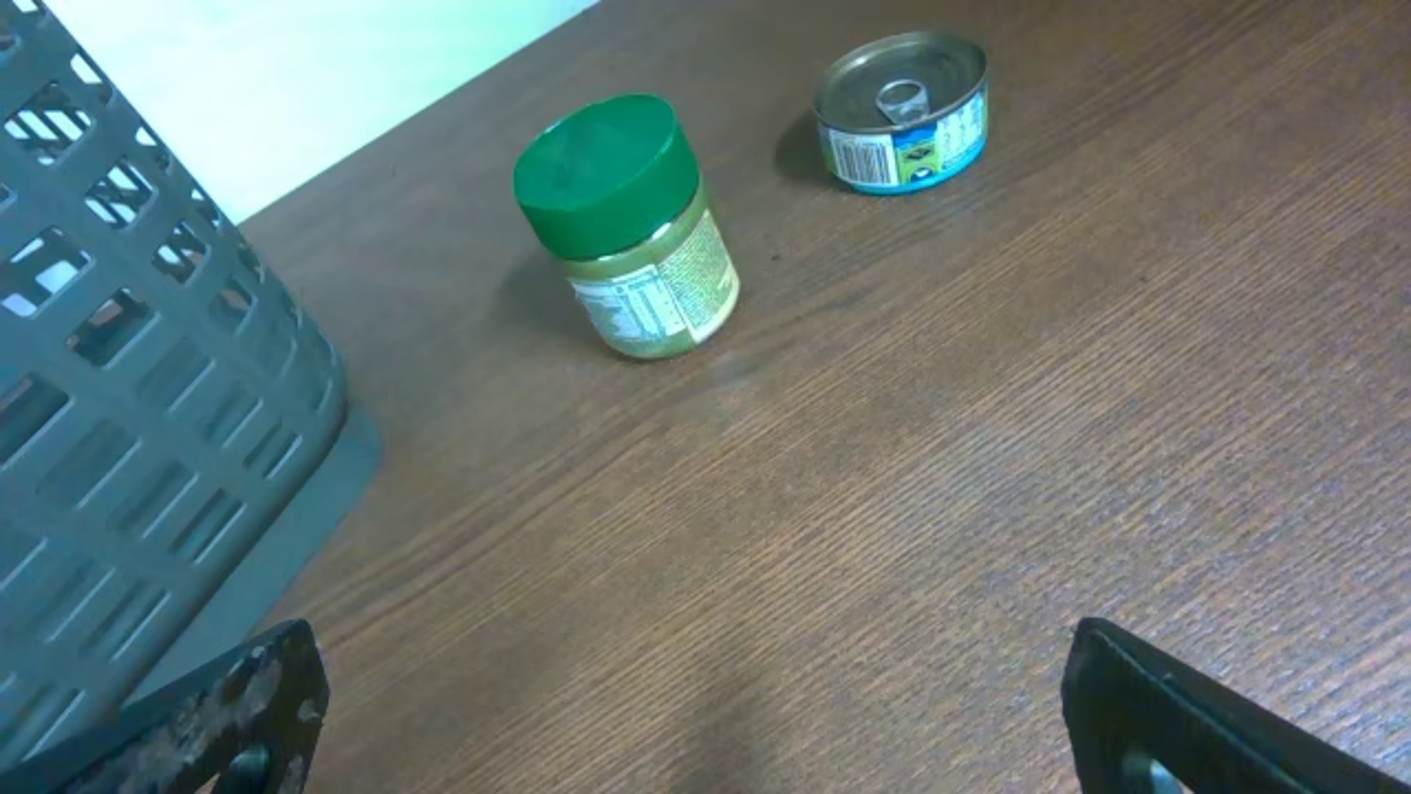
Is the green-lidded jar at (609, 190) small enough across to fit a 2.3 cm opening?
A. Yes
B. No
B
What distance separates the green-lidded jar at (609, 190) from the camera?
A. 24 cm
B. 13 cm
A
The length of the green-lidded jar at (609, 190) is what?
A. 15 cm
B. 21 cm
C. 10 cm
C
